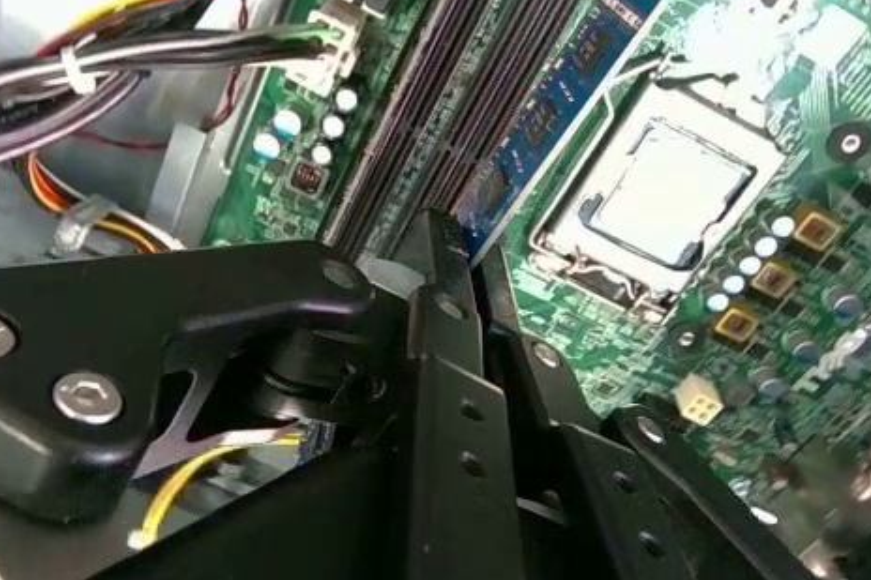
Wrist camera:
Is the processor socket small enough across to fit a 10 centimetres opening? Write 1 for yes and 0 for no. 1
